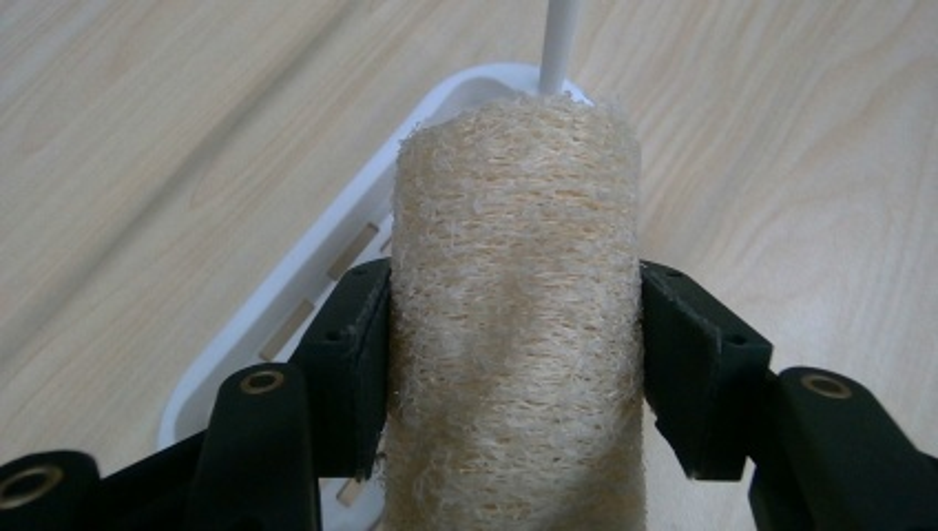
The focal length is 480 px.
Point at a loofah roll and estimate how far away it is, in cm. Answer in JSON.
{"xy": [512, 443], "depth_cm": 6.1}
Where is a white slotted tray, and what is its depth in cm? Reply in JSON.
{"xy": [346, 237], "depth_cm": 15.3}
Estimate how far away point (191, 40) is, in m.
0.19
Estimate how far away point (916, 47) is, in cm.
17.6
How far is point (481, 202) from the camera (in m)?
0.07
